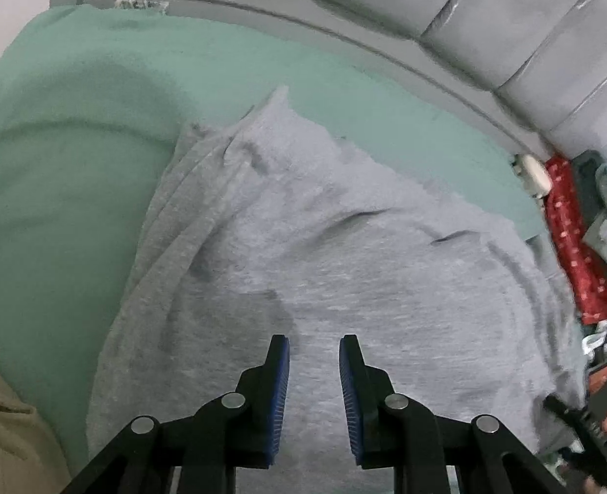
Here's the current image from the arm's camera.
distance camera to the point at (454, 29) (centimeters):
31
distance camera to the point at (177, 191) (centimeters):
18
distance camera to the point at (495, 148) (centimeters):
48
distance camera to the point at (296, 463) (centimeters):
14
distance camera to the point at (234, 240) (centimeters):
18
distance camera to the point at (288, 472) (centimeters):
13
